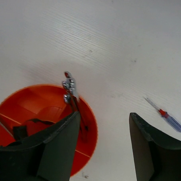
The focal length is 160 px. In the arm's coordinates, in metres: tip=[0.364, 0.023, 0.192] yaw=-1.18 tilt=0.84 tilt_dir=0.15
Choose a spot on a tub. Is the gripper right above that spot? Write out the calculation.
Tub: at (32, 103)
Spot straight below the gripper: (85, 99)
Offset right in the picture ≈ -0.096 m
Offset up in the picture ≈ -0.003 m
Picture right, in the arm's axes = (cos(yaw), sin(yaw)) = (cos(-1.18), sin(-1.18)) = (0.381, -0.925)
Picture up, in the arm's axes = (-sin(yaw), cos(yaw)) = (0.925, 0.381)
Move = offset right * picture right + offset up * picture up = -0.096 * (0.381, -0.925) + (-0.003) * (0.925, 0.381) = (-0.039, 0.088) m
Target = tip + move = (0.364, 0.023) + (-0.039, 0.088) = (0.325, 0.111) m
Distance to move = sqrt((-0.039)^2 + 0.088^2) = 0.096 m
Lined up (within 0.02 m)? 0.096 >= 0.02, so no
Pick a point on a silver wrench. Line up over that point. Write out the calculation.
Silver wrench: at (69, 88)
Spot straight below the gripper: (85, 99)
Offset right in the picture ≈ -0.032 m
Offset up in the picture ≈ 0.025 m
Picture right, in the arm's axes = (cos(yaw), sin(yaw)) = (cos(-1.18), sin(-1.18)) = (0.381, -0.925)
Picture up, in the arm's axes = (-sin(yaw), cos(yaw)) = (0.925, 0.381)
Move = offset right * picture right + offset up * picture up = -0.032 * (0.381, -0.925) + 0.025 * (0.925, 0.381) = (0.011, 0.039) m
Target = tip + move = (0.364, 0.023) + (0.011, 0.039) = (0.375, 0.062) m
Distance to move = sqrt(0.011^2 + 0.039^2) = 0.041 m
Lined up before moving (within 0.02 m)? 0.041 >= 0.02, so no
